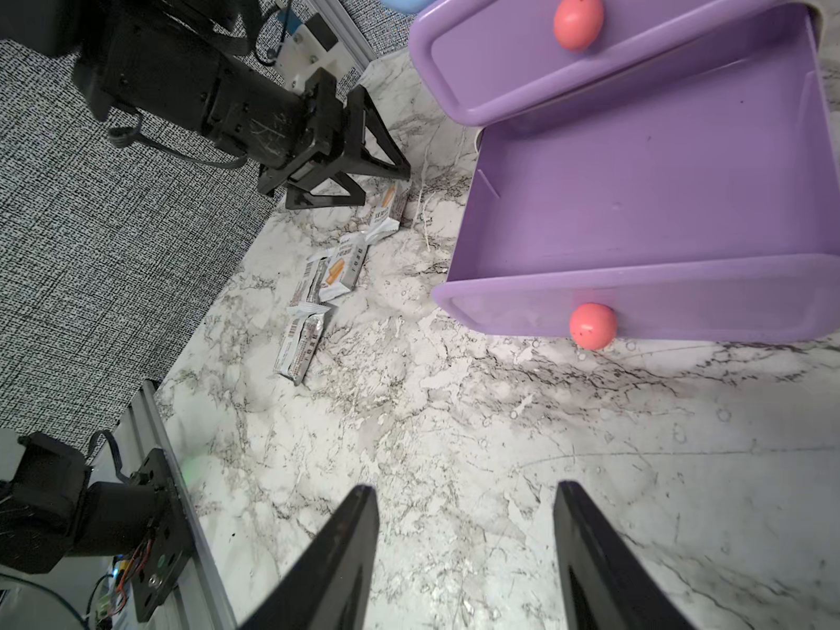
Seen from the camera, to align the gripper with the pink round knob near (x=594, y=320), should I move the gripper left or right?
right

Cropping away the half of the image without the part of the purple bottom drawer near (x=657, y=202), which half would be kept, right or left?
right

